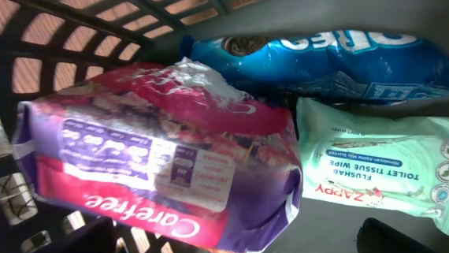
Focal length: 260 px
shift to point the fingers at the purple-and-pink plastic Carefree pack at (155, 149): left by 3 centimeters, up by 2 centimeters
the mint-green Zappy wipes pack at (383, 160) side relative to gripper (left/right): right
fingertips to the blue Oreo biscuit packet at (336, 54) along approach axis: 9 centimeters
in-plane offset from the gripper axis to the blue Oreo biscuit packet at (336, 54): right by 6 centimeters, up by 5 centimeters
